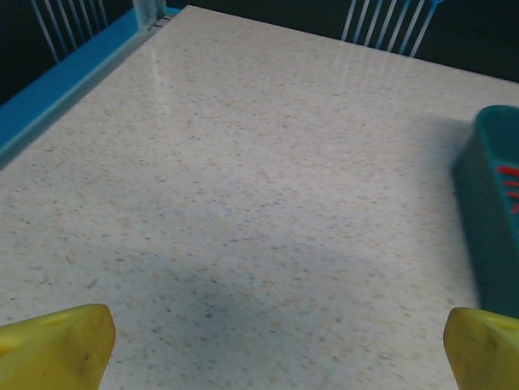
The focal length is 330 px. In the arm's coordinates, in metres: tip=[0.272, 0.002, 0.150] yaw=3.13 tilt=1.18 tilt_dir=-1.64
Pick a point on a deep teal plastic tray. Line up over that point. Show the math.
Deep teal plastic tray: pixel (509, 137)
Spot straight below the gripper: below the picture
Offset right in the picture ≈ 0.254 m
Offset up in the picture ≈ 0.244 m
Picture right, in the arm's axes = (cos(yaw), sin(yaw)) = (cos(3.13), sin(3.13)) = (-1.000, 0.012)
Picture up, in the arm's axes = (-sin(yaw), cos(yaw)) = (-0.012, -1.000)
Move = offset right × picture right + offset up × picture up = 0.254 × (-1.000, 0.012) + 0.244 × (-0.012, -1.000) = (-0.257, -0.241) m
Target = tip + move = (0.272, 0.002) + (-0.257, -0.241) = (0.015, -0.239) m
Distance to move = √((-0.257)² + (-0.241)²) = 0.352 m
Lined up already (within 0.02 m)? 0.352 ≥ 0.02, so no
